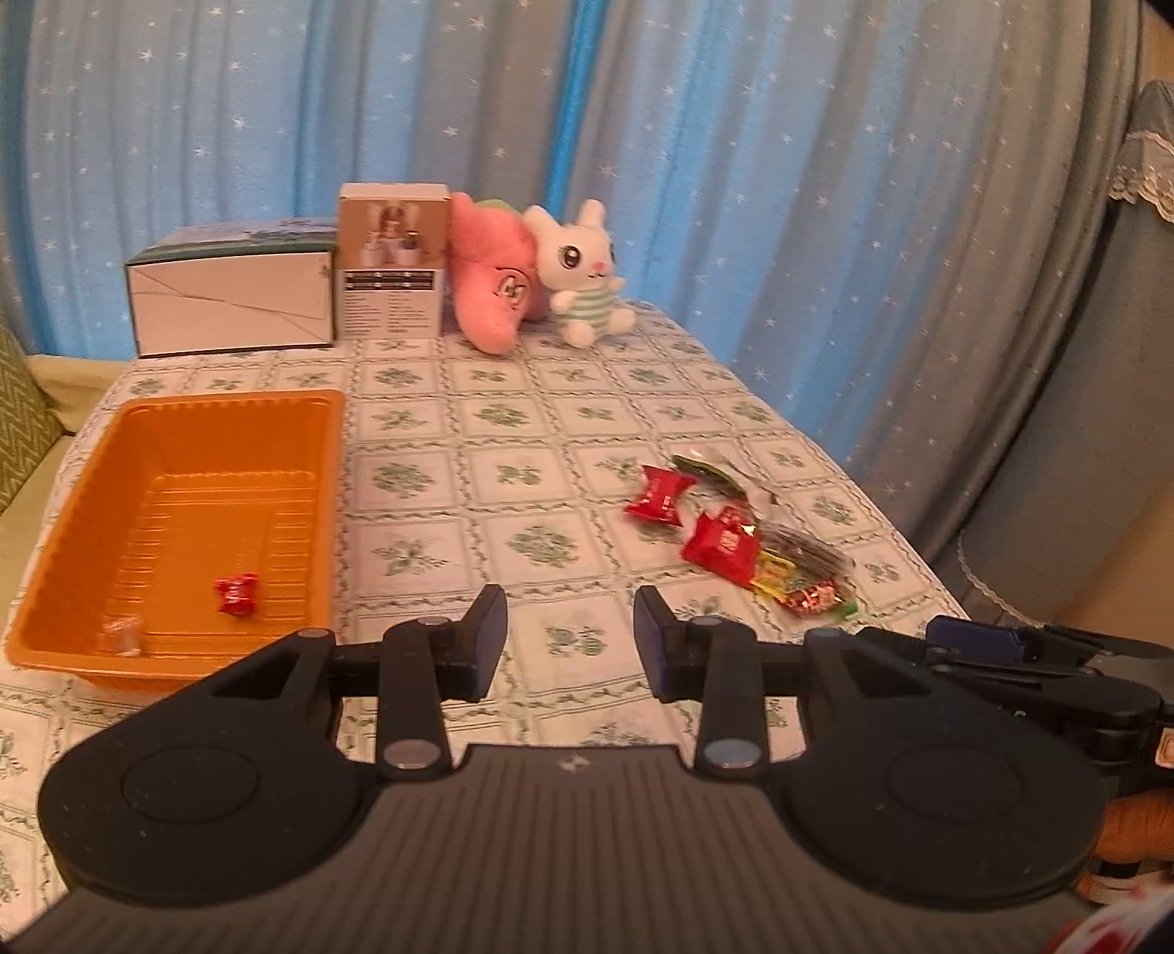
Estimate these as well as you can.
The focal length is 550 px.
Scanning this photo from top to bottom, which of the small red candy located at (666,485) or the white bunny plush located at (577,263) do you reach last? the small red candy
Suppose the image is rotated 180 degrees. Which of the small red candy located at (666,485) or the white bunny plush located at (577,263) would end up nearer the bottom edge? the white bunny plush
If the camera swivels sideways, in which direction, left or right, is the white box located at (226,286) lost before it is ever centred? right
